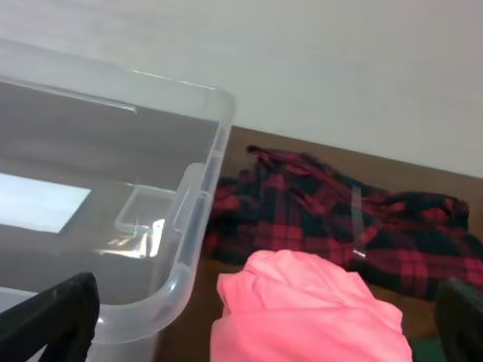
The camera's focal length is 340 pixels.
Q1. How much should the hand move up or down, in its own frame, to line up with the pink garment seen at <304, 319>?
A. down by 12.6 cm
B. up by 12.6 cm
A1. A.

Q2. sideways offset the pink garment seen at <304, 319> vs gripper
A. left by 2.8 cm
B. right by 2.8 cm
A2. B.

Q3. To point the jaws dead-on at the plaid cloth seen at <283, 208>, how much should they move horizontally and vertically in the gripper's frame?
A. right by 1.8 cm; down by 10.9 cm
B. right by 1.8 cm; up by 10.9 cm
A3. A.

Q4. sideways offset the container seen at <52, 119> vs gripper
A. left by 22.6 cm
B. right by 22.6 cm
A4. A.

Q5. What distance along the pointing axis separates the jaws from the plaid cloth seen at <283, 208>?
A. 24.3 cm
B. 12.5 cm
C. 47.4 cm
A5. A.

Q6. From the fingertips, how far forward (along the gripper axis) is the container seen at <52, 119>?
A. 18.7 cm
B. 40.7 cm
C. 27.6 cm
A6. C.

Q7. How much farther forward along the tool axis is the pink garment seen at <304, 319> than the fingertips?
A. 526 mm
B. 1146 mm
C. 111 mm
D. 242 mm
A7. C.

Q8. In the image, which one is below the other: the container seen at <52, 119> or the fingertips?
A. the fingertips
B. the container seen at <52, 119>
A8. A.

